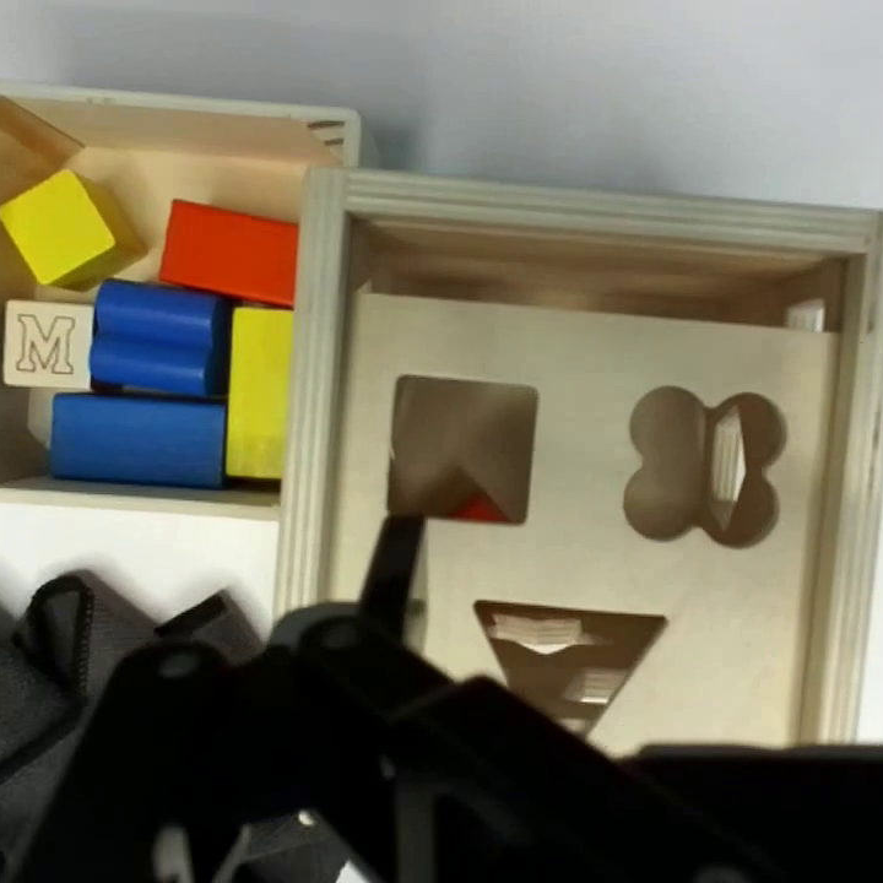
1. Width of the wooden letter-M cube seen at column 48, row 345 please. Measure in millimetres. Roughly is fine.
Probably around 29 mm.
2. Camera-to-plain blue block seen at column 139, row 438 range (millimetres)? Roughly is fine.
About 314 mm.
3. Which one is deeper in the image, the low block box seen at column 145, row 99 or the pierced wooden lid seen at column 579, row 491?
The low block box, it's more distant.
